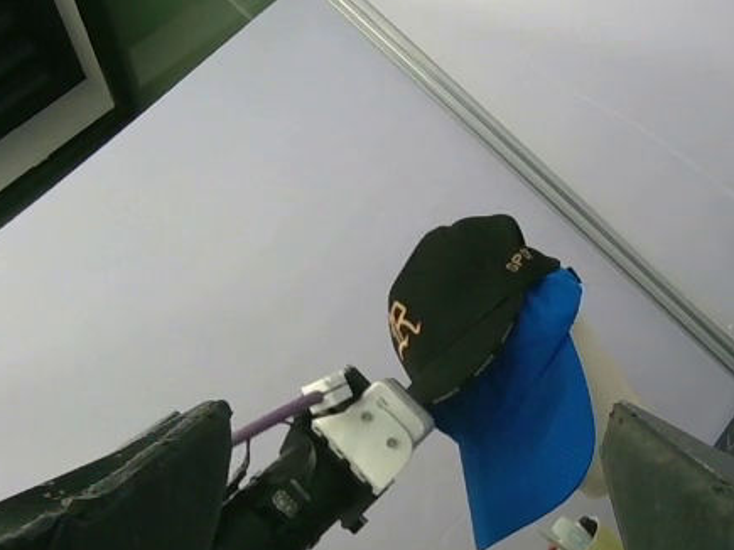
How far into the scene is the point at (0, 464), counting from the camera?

About 824 mm.

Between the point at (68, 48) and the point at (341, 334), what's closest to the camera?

The point at (341, 334).

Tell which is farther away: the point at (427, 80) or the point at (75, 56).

The point at (75, 56).

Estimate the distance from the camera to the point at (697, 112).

About 735 mm.

